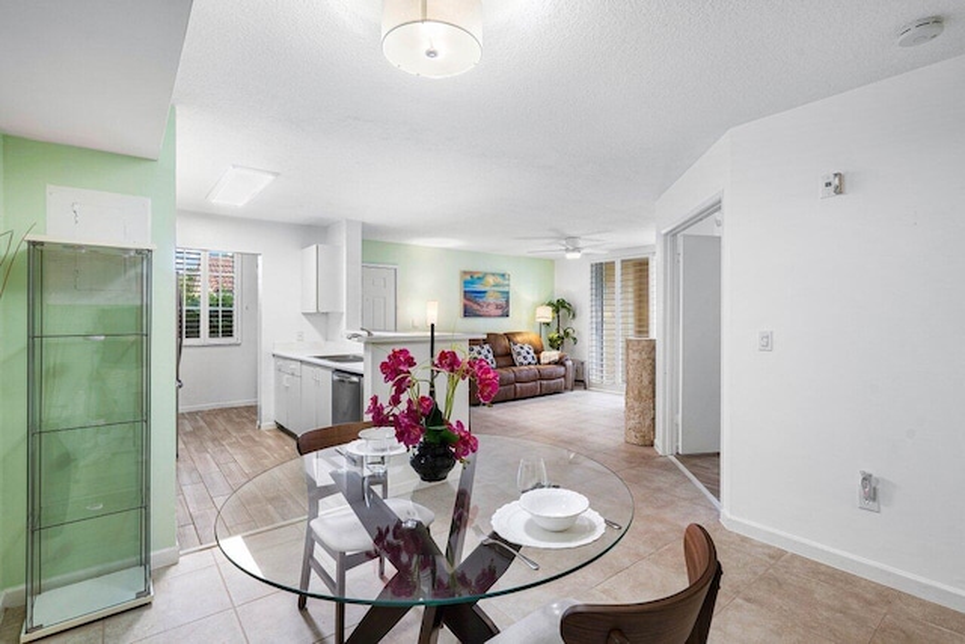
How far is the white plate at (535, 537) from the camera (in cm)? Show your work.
Opposite edges: (490, 521), (605, 531)
Real size ≈ 34.5 cm
Size in pixels = √((605 - 490)² + (531 - 521)²) = 115 px
Focal length ≈ 460 px
Depth = focal length · real size / size in pixels = 460 · 34.5 / 115 = 138.0 cm
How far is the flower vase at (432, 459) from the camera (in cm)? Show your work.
Opposite edges: (409, 461), (456, 461)
Real size ≈ 16.4 cm
Size in pixels = 456 - 409 = 47 px
Depth = focal length · real size / size in pixels = 460 · 16.4 / 47 = 160.5 cm
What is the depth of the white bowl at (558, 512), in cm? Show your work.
Opposite edges: (518, 503), (589, 503)
Real size ≈ 22.4 cm
Size in pixels = 589 - 518 = 71 px
Depth = focal length · real size / size in pixels = 460 · 22.4 / 71 = 145.1 cm
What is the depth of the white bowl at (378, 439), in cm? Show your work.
Opposite edges: (359, 438), (397, 439)
Real size ≈ 17.2 cm
Size in pixels = √((397 - 359)² + (439 - 438)²) = 38 px
Depth = focal length · real size / size in pixels = 460 · 17.2 / 38 = 208.2 cm
